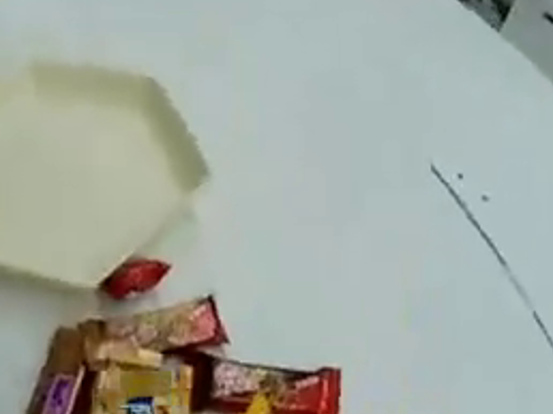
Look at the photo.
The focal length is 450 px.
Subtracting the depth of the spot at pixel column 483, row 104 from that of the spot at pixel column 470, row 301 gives -10 inches.
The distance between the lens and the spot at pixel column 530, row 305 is 15 inches.
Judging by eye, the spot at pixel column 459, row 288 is 14 inches from the camera.
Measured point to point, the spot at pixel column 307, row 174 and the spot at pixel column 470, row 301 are 7 inches apart.
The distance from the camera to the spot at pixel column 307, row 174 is 15 inches.
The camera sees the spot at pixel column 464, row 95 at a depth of 23 inches.
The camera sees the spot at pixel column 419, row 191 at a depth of 16 inches.
